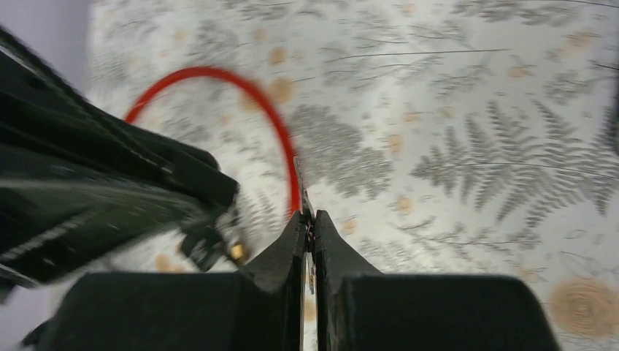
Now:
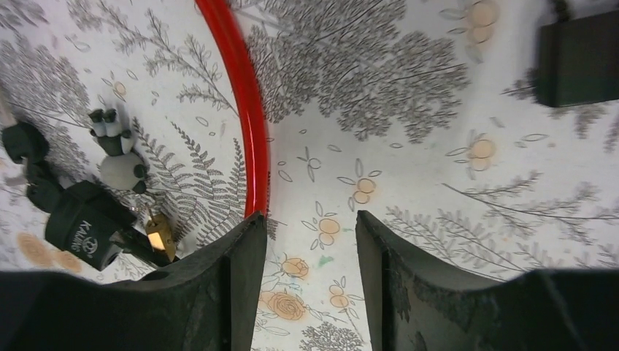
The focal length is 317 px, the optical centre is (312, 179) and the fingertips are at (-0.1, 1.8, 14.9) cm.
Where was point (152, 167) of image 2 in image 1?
[242, 212]
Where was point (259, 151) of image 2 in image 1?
[296, 202]
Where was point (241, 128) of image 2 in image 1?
[289, 191]
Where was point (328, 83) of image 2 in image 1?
[330, 169]
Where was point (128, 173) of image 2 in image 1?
[230, 213]
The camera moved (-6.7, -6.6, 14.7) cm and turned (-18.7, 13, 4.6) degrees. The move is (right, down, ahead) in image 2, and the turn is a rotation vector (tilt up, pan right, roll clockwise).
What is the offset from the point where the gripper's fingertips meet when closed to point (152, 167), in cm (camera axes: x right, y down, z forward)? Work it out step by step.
Match in image 1: (242, 212)
Lens distortion: small
With the camera's turn undone = (242, 212) rotated by (18.7, -13, -4.6) degrees = (157, 115)
Parallax in y = 115 − 167 = -52 px
Pixels from centre = 115 − 179 = -64 px
Depth = (focal length × move down − pixels from centre × move ahead) ÷ parallax = (317 × (-6.6) − (-64) × 14.7) ÷ (-52) = (-2092.2 − (-940.8)) ÷ (-52) = -1151.4 ÷ (-52) = 22.1 cm
Right of the camera = (x − centre x) × depth ÷ focal length = (152 − 312) × 22.1 ÷ 317 = -11.2 cm
Down from the camera = (y − centre y) × depth ÷ focal length = (167 − 179) × 22.1 ÷ 317 = -0.8 cm
Offset = (right, down, depth) − fingertips = (-11.2, -0.8, 22.1) − (-0.1, 1.8, 14.9) = (-11.1, -2.6, 7.2) cm
Between the fingers? no
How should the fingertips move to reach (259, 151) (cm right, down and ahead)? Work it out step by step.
Match in image 1: (296, 202)
Lens distortion: small
With the camera's turn undone = (296, 202) rotated by (18.7, -13, -4.6) degrees = (217, 100)
Parallax in y = 100 − 151 = -51 px
Pixels from centre = 100 − 179 = -79 px
Depth = (focal length × move down − pixels from centre × move ahead) ÷ parallax = (317 × (-6.6) − (-79) × 14.7) ÷ (-51) = (-2092.2 − (-1161.3)) ÷ (-51) = -930.9 ÷ (-51) = 18.3 cm
Right of the camera = (x − centre x) × depth ÷ focal length = (259 − 312) × 18.3 ÷ 317 = -3.1 cm
Down from the camera = (y − centre y) × depth ÷ focal length = (151 − 179) × 18.3 ÷ 317 = -1.6 cm
Offset = (right, down, depth) − fingertips = (-3.1, -1.6, 18.3) − (-0.1, 1.8, 14.9) = (-3.0, -3.4, 3.4) cm
Between the fingers? no
